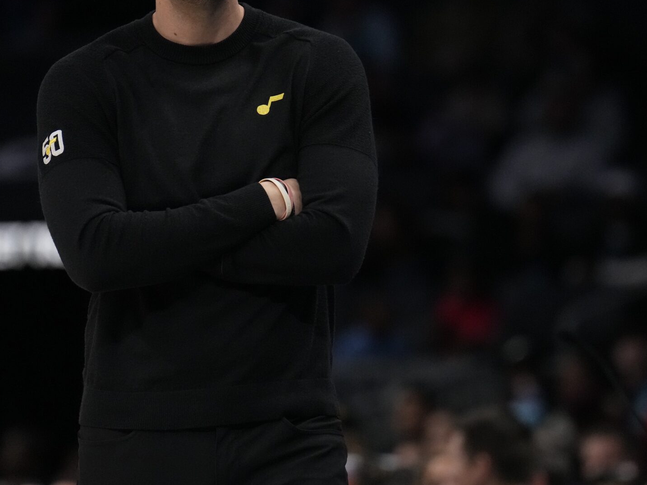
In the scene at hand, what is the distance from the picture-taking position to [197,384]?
6.02 meters

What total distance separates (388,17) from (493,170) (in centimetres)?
293

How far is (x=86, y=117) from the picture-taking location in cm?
637

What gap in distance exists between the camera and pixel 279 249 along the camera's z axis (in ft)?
20.0

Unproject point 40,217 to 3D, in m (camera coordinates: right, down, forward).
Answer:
(-1.96, -0.17, 23.15)

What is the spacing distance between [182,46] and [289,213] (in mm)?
471

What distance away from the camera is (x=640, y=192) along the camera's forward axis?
75.9 ft

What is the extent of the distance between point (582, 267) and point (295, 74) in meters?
15.9

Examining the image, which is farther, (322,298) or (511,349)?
(511,349)

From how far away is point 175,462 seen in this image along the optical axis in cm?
597

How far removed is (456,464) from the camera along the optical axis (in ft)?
44.1

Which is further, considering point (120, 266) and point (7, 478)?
point (7, 478)

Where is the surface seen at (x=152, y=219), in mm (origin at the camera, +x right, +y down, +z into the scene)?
(-313, -42, 6100)

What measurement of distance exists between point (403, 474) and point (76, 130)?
886cm

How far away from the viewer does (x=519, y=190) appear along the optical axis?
2431 centimetres

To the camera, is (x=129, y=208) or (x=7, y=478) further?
(x=7, y=478)

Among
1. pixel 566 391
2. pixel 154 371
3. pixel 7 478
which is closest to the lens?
pixel 154 371

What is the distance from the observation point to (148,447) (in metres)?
6.00

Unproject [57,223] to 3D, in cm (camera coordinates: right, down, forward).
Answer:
(-50, -4, 632)

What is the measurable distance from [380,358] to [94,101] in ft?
52.0

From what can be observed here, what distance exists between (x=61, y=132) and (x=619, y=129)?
59.0 feet

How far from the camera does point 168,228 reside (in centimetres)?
607

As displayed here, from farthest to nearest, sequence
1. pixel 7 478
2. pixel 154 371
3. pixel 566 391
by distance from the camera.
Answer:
pixel 7 478 > pixel 566 391 > pixel 154 371
